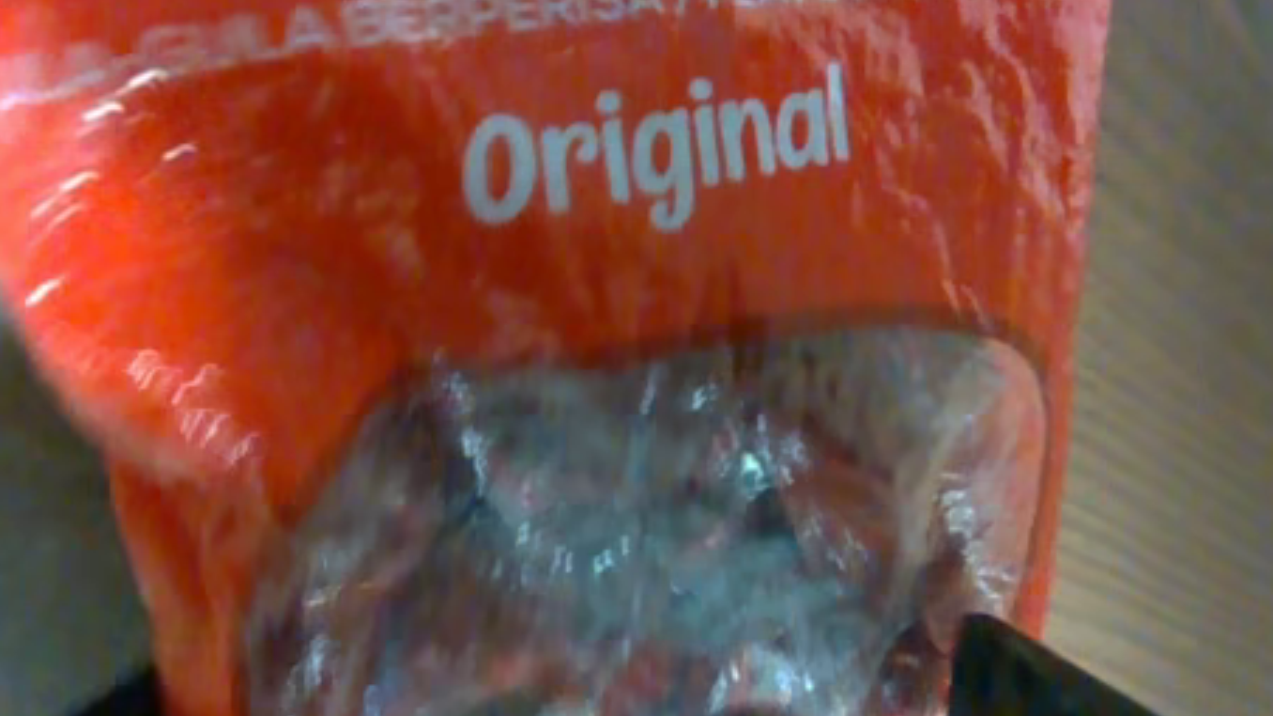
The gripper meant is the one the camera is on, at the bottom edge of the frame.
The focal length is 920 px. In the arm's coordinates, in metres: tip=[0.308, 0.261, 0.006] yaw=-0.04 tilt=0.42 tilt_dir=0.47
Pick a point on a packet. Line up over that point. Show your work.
Packet: pixel (519, 198)
Going straight down, the gripper lands at: (556, 712)
Offset right in the picture ≈ -0.009 m
Offset up in the picture ≈ 0.054 m
Picture right, in the arm's axes = (cos(yaw), sin(yaw)) = (cos(-0.04), sin(-0.04)) = (0.999, -0.040)
Picture up, in the arm's axes = (-sin(yaw), cos(yaw)) = (0.040, 0.999)
Move = offset right · picture right + offset up · picture up = -0.009 · (0.999, -0.040) + 0.054 · (0.040, 0.999) = (-0.007, 0.054) m
New position = tip + move = (0.308, 0.261) + (-0.007, 0.054) = (0.301, 0.315) m
Distance to move = √((-0.007)² + 0.054²) = 0.054 m
Lined up before the move (within 0.02 m)? 0.054 ≥ 0.02, so no
